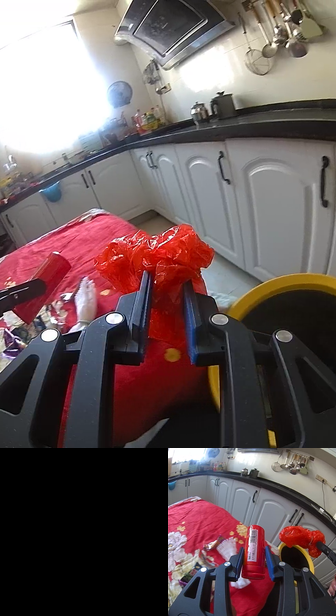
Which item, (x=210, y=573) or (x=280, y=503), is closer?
(x=210, y=573)

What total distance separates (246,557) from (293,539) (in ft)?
0.398

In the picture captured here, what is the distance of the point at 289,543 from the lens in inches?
6.81

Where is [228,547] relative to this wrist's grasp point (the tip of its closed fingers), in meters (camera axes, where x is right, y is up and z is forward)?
(-0.069, -0.013, 0.084)

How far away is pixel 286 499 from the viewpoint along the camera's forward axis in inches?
21.49

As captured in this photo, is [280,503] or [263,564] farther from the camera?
[280,503]

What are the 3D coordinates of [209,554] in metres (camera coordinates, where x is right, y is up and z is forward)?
(-0.128, -0.069, 0.206)

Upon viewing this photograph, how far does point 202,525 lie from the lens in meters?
0.282

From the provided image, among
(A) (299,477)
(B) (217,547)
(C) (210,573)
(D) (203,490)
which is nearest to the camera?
(C) (210,573)

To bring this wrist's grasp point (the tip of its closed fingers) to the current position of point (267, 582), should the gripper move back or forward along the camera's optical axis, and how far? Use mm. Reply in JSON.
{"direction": "forward", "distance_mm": 63}

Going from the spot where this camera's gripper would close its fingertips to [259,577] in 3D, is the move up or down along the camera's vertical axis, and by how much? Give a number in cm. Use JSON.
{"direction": "down", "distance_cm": 2.5}

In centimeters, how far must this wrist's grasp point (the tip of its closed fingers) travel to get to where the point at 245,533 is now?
18.0

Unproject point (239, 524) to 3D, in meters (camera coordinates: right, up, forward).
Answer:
(-0.053, 0.034, 0.338)

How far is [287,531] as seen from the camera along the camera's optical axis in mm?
172

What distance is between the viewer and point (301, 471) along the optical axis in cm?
63.9

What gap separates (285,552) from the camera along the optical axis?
45.1 centimetres

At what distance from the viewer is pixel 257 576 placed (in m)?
0.088

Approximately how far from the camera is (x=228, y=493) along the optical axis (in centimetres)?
92.3

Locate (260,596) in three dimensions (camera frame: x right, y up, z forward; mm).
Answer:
(22, -172, 157)

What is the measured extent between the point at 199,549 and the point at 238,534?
0.512 ft

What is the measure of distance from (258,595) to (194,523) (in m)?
0.353

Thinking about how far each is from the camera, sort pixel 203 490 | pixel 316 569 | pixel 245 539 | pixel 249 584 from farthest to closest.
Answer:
pixel 203 490, pixel 316 569, pixel 245 539, pixel 249 584

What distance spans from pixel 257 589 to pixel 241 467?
1.770 m

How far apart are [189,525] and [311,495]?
125.9 cm

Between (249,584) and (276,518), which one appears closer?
(249,584)

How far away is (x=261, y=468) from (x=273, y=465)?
0.803 ft

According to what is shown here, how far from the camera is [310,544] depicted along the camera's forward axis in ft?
0.520
